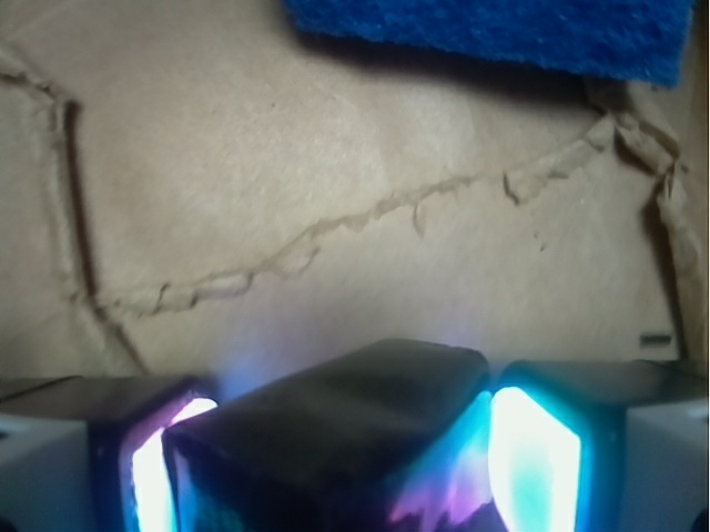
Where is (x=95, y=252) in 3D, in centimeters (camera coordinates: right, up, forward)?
(-4.3, 0.3, 6.3)

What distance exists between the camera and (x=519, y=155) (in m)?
0.070

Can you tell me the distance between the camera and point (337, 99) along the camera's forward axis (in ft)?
0.221

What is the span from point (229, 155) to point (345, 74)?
0.026 m

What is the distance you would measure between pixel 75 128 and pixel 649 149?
0.113 metres

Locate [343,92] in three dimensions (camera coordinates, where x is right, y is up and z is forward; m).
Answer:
(0.001, 0.033, 0.067)

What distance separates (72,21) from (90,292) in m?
0.051

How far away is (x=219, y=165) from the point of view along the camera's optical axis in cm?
6.5

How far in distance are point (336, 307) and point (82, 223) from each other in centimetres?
4.8

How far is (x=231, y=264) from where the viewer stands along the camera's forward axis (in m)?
0.065

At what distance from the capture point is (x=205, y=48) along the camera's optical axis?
0.065m

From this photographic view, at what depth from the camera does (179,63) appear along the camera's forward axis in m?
0.064

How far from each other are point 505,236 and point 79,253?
0.258 feet

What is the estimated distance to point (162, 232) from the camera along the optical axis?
64 millimetres

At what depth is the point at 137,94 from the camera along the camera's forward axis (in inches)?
2.51

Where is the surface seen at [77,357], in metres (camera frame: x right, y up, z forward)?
(-0.046, -0.015, 0.062)

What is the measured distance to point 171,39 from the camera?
64 mm
